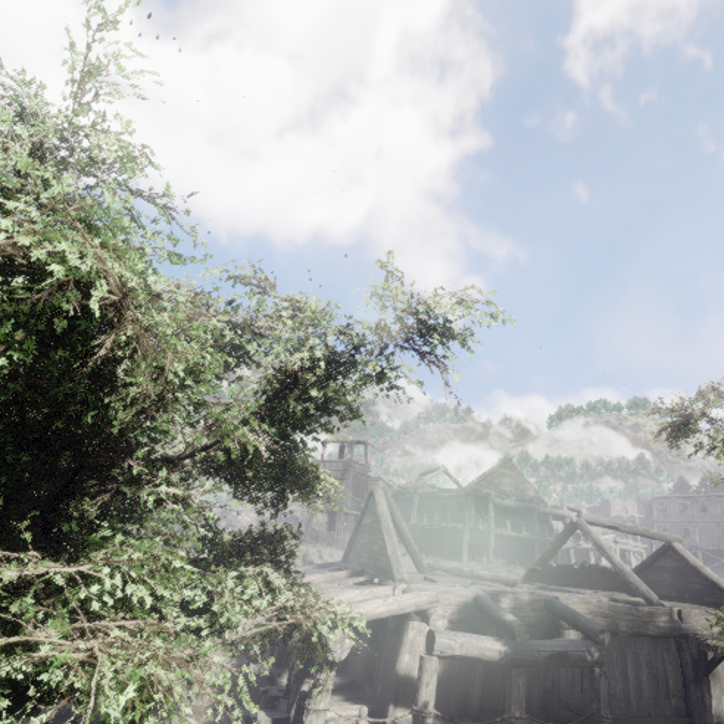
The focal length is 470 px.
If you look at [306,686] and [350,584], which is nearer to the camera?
[306,686]

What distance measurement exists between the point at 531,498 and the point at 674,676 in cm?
2361

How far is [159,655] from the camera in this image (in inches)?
162

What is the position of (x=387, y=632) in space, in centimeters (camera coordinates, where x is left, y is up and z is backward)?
(-76, -735, -1269)

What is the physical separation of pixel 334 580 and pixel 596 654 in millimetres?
7837

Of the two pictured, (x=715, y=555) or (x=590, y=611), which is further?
(x=715, y=555)

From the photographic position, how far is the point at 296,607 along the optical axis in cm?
846

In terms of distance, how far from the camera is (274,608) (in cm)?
810

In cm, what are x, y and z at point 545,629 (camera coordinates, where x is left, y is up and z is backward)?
(-544, -791, -1340)

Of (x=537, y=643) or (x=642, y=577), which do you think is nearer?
(x=537, y=643)

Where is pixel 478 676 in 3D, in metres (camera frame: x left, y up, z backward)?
(-3.22, -8.54, -12.46)

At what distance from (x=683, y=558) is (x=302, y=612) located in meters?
19.0

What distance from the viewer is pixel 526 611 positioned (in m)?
13.4

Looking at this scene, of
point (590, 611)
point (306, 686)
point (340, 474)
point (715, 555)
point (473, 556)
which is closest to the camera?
point (306, 686)

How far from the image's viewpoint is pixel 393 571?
14.0 meters

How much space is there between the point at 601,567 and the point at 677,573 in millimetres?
3258

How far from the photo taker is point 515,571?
30.8 meters

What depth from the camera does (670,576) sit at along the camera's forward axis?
19.9 m

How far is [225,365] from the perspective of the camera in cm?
850

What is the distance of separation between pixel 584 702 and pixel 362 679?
21.0 feet

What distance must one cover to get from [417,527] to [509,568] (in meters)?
9.38

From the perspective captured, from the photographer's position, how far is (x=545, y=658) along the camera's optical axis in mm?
10949

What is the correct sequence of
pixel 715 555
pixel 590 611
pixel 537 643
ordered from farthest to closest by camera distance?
pixel 715 555
pixel 590 611
pixel 537 643
